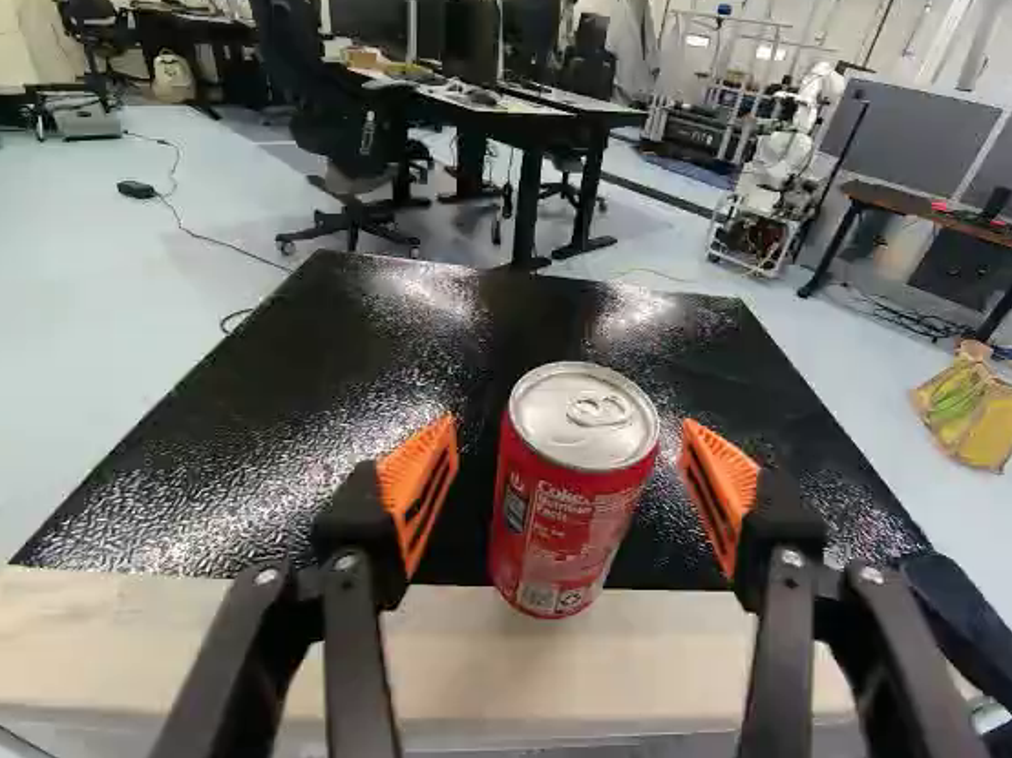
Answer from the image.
Input: For a two-finger grasp, how wide is the red can at (570, 530) (centimetres)?
Output: Close to 5.1 cm.
Input: From the camera, how far is the red can at (570, 530) (centimetres)?
Output: The depth is 15.1 cm.
